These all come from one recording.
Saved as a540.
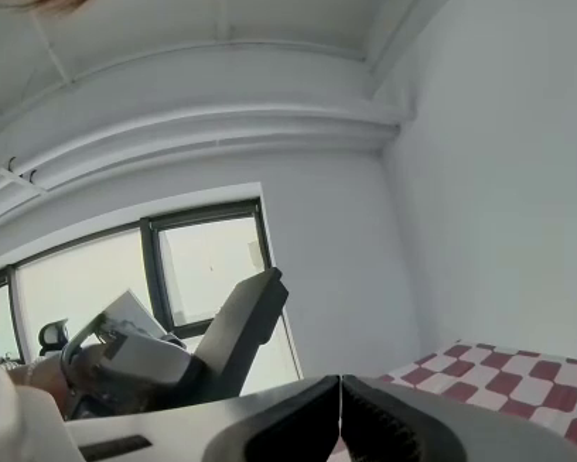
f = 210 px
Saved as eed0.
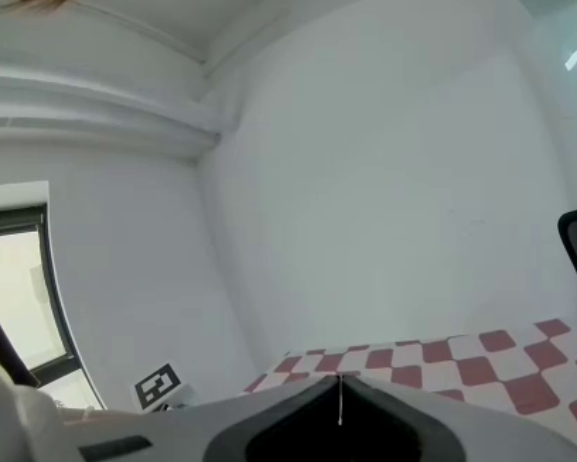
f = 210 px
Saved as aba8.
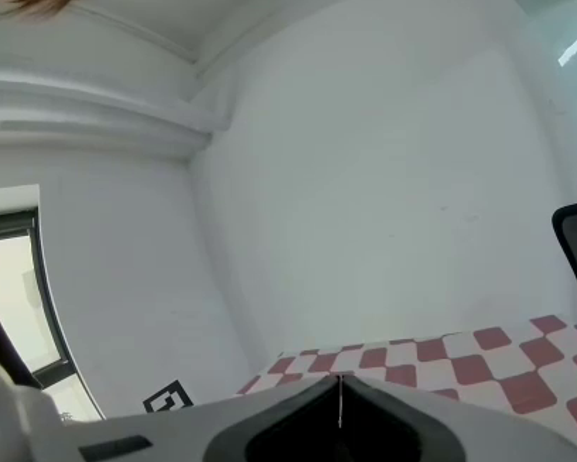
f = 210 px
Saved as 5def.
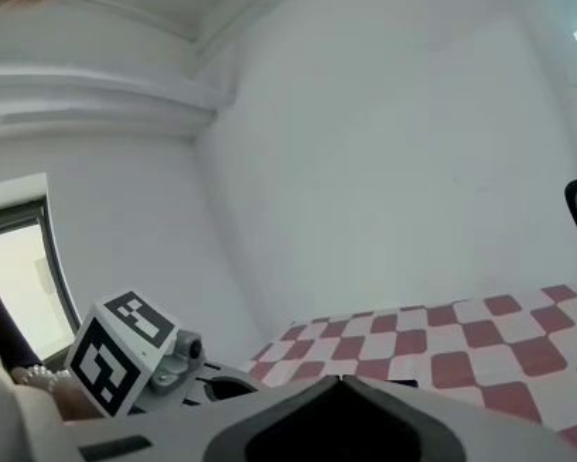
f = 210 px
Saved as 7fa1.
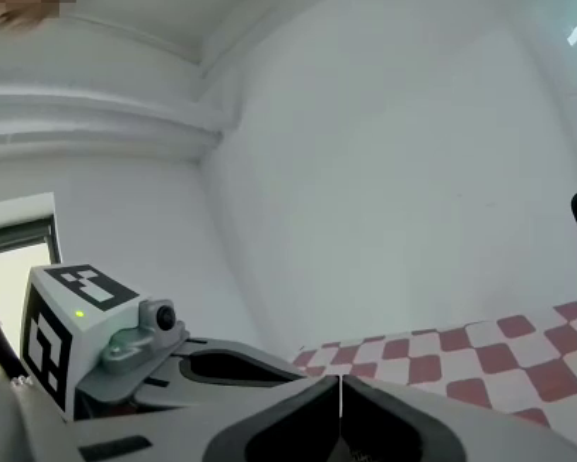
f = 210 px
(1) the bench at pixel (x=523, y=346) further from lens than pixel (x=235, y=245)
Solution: No
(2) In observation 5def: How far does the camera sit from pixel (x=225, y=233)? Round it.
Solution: Around 168cm
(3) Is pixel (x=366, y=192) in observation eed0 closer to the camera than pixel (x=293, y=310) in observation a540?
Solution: Yes
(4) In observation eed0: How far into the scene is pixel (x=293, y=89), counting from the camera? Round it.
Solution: Around 124cm
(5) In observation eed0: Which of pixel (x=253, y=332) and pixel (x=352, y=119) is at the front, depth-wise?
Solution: Pixel (x=352, y=119)
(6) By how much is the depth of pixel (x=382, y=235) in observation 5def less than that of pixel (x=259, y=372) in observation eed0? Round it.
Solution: 59cm
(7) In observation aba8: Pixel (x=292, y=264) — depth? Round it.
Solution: Around 128cm
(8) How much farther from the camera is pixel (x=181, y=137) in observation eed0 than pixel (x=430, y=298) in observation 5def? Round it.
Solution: 55cm
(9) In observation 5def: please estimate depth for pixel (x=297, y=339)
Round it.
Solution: Around 54cm
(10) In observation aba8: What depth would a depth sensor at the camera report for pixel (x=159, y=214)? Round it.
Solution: Around 146cm
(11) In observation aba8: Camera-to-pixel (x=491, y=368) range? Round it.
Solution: Around 21cm
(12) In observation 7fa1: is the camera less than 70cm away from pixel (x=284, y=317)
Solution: No
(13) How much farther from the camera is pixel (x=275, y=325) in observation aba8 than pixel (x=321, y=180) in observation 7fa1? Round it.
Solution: 24cm
